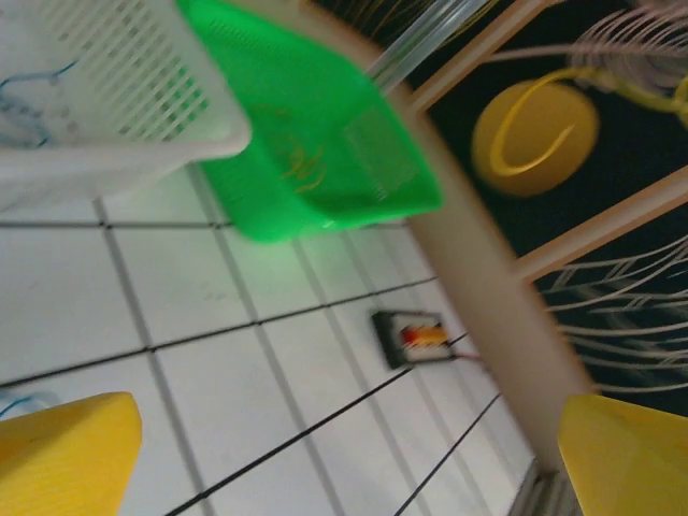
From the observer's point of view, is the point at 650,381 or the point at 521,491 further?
the point at 650,381

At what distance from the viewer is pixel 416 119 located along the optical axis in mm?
772

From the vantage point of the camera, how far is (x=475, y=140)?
2.345 feet

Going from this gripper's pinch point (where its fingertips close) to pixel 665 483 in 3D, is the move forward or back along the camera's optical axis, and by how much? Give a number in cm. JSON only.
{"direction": "back", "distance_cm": 2.8}

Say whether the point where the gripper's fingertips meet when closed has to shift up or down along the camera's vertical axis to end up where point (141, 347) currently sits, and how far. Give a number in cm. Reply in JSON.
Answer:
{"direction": "down", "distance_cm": 2.5}

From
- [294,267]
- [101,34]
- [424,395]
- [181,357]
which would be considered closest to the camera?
[181,357]

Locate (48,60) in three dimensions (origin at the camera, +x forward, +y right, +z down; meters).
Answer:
(0.344, -0.239, -0.163)

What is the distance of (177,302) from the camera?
0.32 metres

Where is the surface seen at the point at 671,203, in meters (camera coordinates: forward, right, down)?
(0.568, 0.445, -0.077)

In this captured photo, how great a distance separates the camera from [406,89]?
777 mm

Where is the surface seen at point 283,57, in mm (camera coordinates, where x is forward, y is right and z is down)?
(518, -72, -248)

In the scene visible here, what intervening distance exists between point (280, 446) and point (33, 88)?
0.33 m

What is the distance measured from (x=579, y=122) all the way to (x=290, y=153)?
0.43 meters

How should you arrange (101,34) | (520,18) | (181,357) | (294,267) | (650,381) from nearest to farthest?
(181,357), (101,34), (294,267), (650,381), (520,18)

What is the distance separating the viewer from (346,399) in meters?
0.40

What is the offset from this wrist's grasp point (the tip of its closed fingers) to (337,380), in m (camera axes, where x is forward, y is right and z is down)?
(0.313, -0.006, 0.080)

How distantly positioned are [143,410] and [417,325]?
13.76 inches

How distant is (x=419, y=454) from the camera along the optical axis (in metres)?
0.44

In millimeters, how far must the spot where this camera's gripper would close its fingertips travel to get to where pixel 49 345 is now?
231

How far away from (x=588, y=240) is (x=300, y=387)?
1.639ft

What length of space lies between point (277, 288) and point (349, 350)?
4.00 inches

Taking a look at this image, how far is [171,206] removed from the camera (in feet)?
1.21

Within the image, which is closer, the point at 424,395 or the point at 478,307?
the point at 424,395

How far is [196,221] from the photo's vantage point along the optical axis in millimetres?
379

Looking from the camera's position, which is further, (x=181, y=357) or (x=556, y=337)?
(x=556, y=337)

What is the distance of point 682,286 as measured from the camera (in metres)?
0.57

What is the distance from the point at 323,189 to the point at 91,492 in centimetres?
50.7
